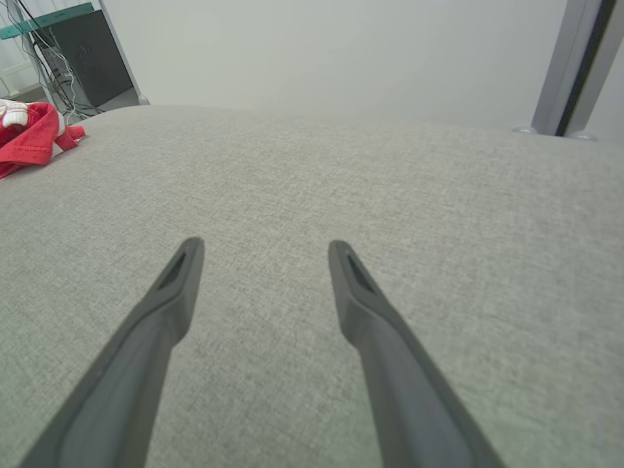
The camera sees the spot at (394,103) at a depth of 55.7 cm.
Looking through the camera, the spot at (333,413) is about 10.3 cm away.
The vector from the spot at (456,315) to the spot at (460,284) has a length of 1.6 cm.
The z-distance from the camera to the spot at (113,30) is 77.3 cm.
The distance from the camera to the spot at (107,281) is 15.6 cm.
